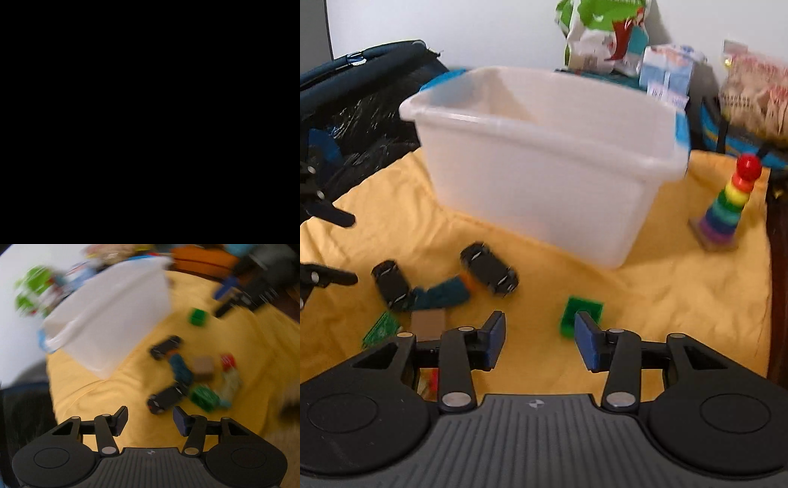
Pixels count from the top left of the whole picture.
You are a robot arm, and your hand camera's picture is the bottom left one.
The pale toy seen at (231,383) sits seven inches from the camera.
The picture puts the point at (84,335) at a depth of seven inches.
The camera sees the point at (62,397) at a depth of eleven inches.
